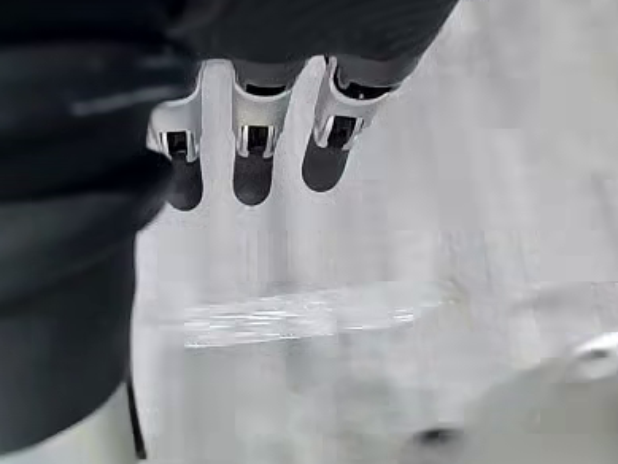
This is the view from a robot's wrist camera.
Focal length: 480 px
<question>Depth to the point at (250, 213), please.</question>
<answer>Close to 65.5 centimeters.</answer>
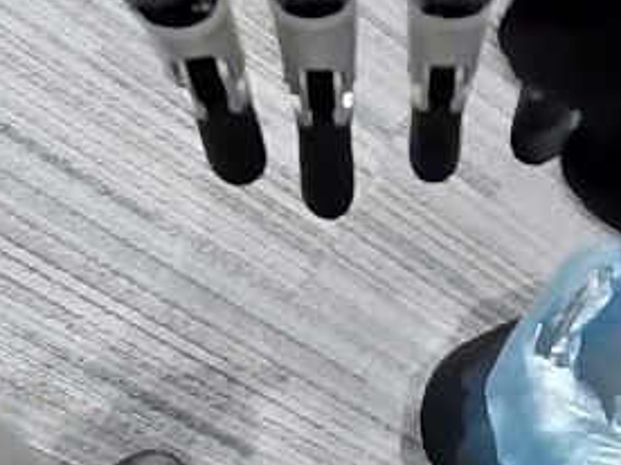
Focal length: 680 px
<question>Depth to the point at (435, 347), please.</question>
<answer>Close to 61.8 centimeters.</answer>
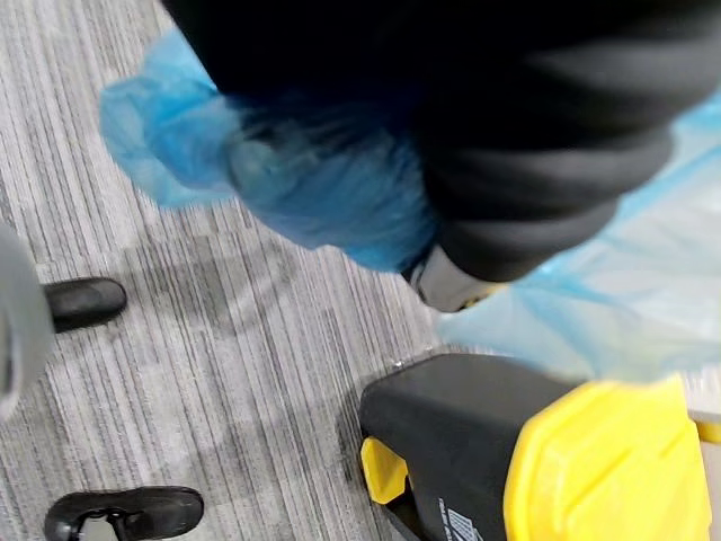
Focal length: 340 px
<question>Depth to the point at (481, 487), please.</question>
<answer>Close to 35.1 centimeters.</answer>
